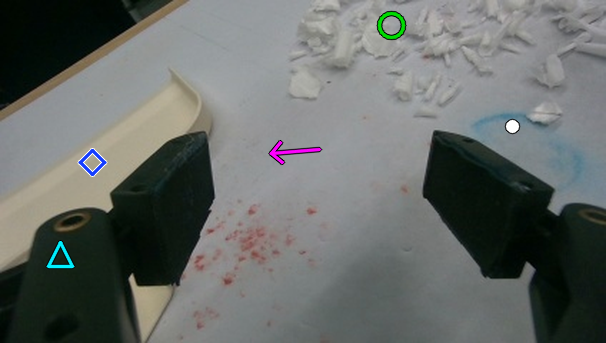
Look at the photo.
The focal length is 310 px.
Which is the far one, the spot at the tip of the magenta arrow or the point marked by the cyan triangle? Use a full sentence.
Checking the spot at the tip of the magenta arrow against the point marked by the cyan triangle, the farther from the camera turns out to be the spot at the tip of the magenta arrow.
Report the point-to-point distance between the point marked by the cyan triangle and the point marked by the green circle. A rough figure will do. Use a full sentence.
Going straight from the point marked by the cyan triangle to the point marked by the green circle covers 0.23 m.
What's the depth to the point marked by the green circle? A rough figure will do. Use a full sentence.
In camera coordinates, the point marked by the green circle has a depth of 0.22 m.
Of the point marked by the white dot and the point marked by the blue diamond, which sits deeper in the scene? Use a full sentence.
In terms of distance to the camera, between the point marked by the white dot and the point marked by the blue diamond the larger belongs to the point marked by the blue diamond.
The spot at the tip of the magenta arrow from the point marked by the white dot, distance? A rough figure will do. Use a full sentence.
The actual distance between the spot at the tip of the magenta arrow and the point marked by the white dot is close to 0.13 m.
